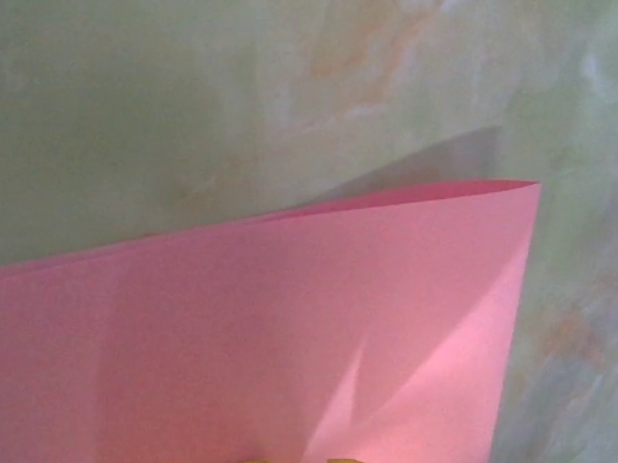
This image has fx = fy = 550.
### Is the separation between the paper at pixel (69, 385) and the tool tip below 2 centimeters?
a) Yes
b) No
b) No

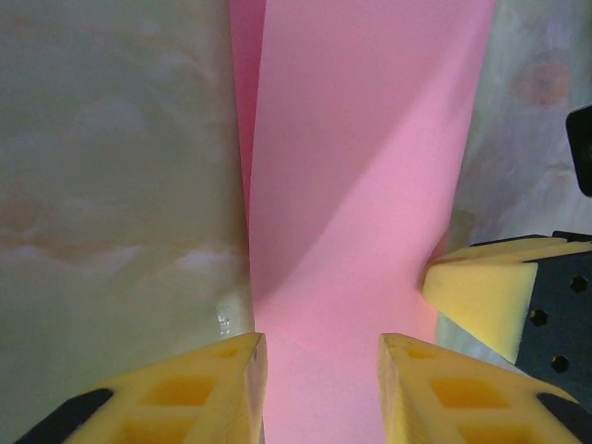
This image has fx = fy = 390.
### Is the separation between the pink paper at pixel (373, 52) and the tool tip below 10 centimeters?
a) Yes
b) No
a) Yes

